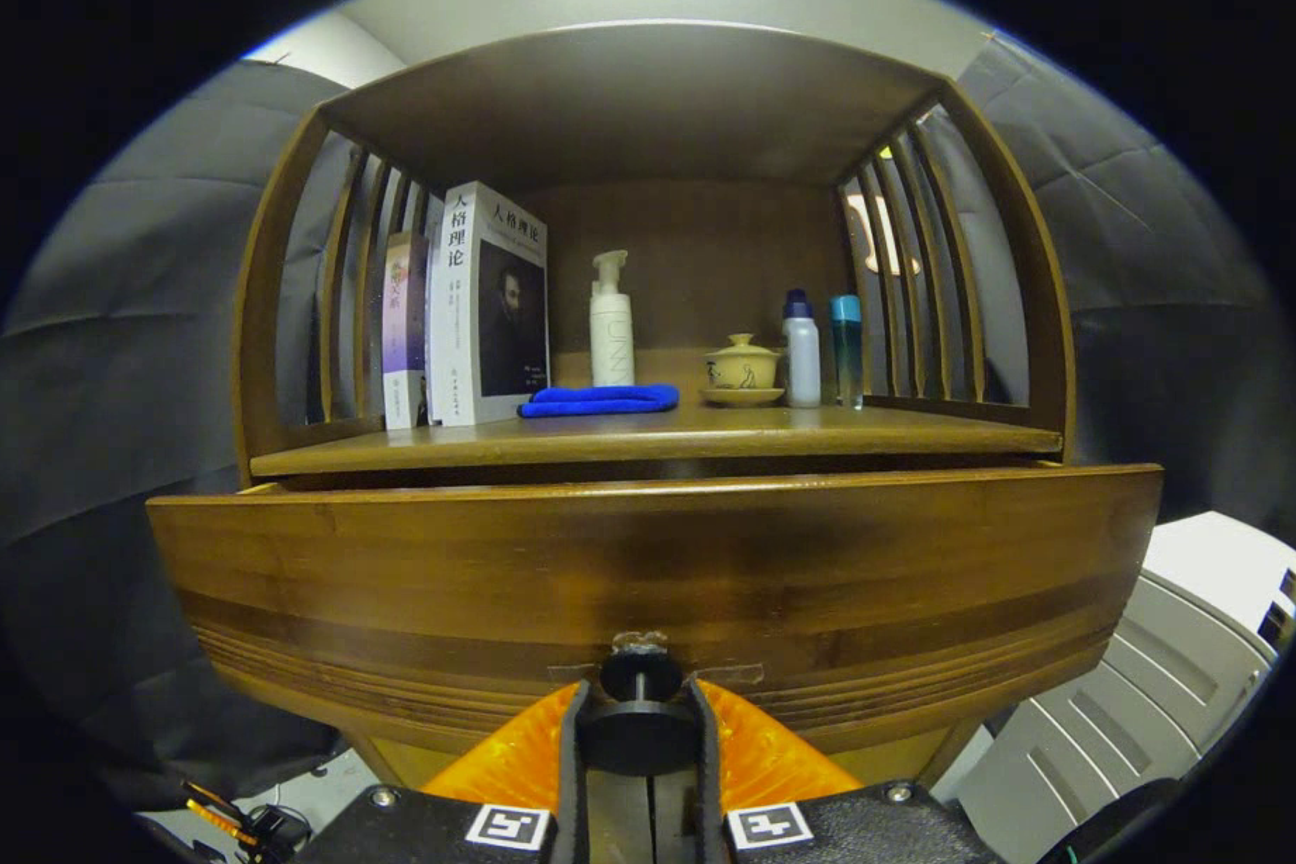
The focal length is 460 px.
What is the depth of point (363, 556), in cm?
14.8
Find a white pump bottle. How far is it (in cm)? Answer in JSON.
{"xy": [610, 307], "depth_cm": 42.6}
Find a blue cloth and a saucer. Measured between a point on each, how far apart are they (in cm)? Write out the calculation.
Blue cloth: pixel (560, 401), depth ≈ 41.5 cm
Saucer: pixel (742, 398), depth ≈ 42.4 cm
Gap across the image ≈ 17.1 cm
Depth gap = 42.4 - 41.5 = 0.9 cm
Total distance = sqrt(gap across the image^2 + depth gap^2) = sqrt(17.1^2 + 0.9^2) = 17.1 cm
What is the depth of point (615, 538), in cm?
13.9
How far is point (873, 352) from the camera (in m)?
0.46
